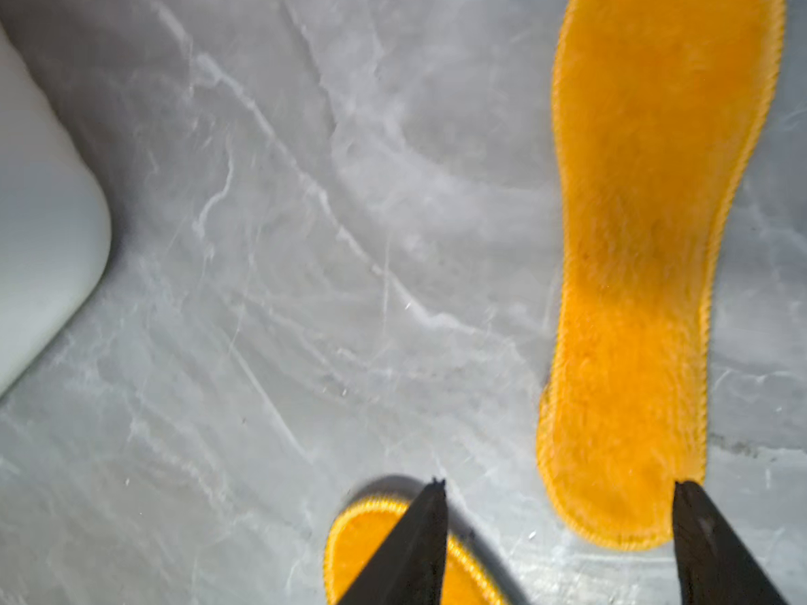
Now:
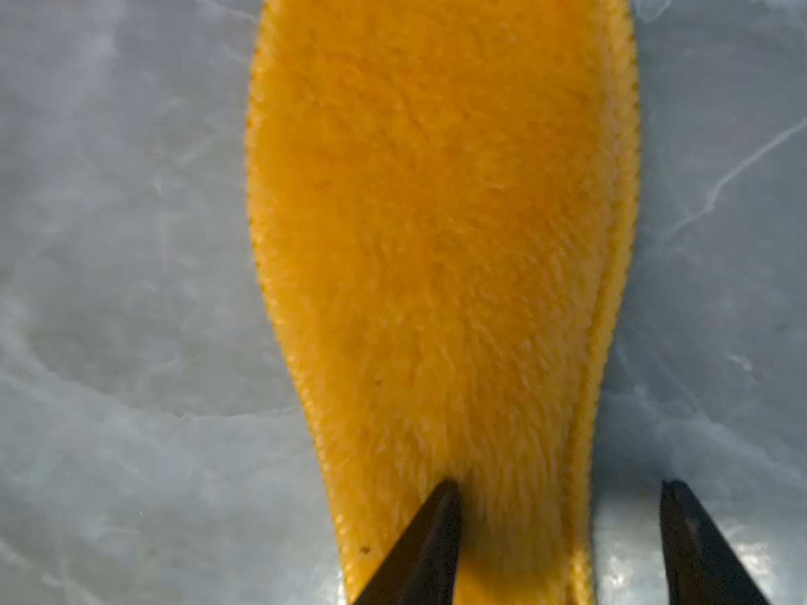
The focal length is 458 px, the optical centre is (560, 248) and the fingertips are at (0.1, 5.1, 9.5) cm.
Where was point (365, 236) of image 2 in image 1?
[620, 85]
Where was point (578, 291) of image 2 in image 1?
[734, 131]
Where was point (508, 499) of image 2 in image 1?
[677, 239]
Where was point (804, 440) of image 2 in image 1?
out of view
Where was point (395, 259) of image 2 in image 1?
[635, 99]
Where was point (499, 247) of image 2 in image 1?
[694, 100]
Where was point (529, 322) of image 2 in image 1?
[705, 142]
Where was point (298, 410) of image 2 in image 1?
[547, 189]
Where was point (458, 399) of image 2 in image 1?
[655, 179]
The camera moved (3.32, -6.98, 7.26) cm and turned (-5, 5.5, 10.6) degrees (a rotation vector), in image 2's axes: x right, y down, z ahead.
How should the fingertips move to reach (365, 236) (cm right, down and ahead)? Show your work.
Same point in image 1: (620, 85)
Lens distortion: small, but non-square pixels can throw off triangulation
Depth ≈ 9.6 cm
Right of the camera = (x - centre x) · depth / focal length = (365 - 560) · 9.6 / 458 = -4.1 cm
Down from the camera = (y - centre y) · depth / focal length = (236 - 248) · 9.6 / 458 = -0.3 cm
From the fingertips = (right, down, depth) - fingertips = (-4.1, -0.3, 9.6) - (0.1, 5.1, 9.5) = (-4.2, -5.4, 0.1) cm
Between the fingers? no
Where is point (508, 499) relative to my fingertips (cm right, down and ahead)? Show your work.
Same point in image 1: (677, 239)
Lens distortion: small
Without the rotation = (677, 239) rotated by (5, -5.5, -10.6) degrees = (625, 182)
Parallax in y = 182 - 499 = -317 px
Pixels from centre = 182 - 248 = -66 px
Depth = (focal length · move down - pixels from centre · move ahead) / parallax = (458 · (-6.98) - (-66) · 7.26) / (-317) = (-3196.84 - (-479.16)) / (-317) = -2717.68 / (-317) = 8.6 cm
Right of the camera ≈ -1.0 cm
Down from the camera ≈ 4.4 cm
From the fingertips = (right, down, depth) - fingertips = (-1.0, 4.4, 8.6) - (0.1, 5.1, 9.5) = (-1.1, -0.7, -0.9) cm
Between the fingers? maybe
